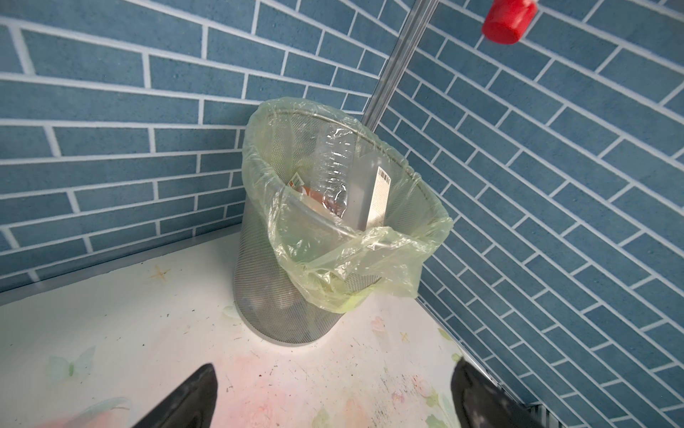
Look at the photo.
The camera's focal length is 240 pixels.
(1) Going by depth from the camera, is pixel <293, 28> the nearer one relative to pixel <492, 207>? Answer yes or no.
Solution: Yes.
(2) What's the distance from my viewpoint to pixel <248, 147>, in centimetres?
Solution: 23.7 centimeters.
(3) Compare pixel <591, 32> with pixel <78, 79>: which one is closer to the camera?
Solution: Pixel <78, 79>.
(4) Depth of pixel <474, 102> from the viewer, in centimetres?
Solution: 49.5 centimeters.
(5) Could you estimate how far pixel <312, 299> is from the camera, in centimetres?
Solution: 28.3 centimeters.
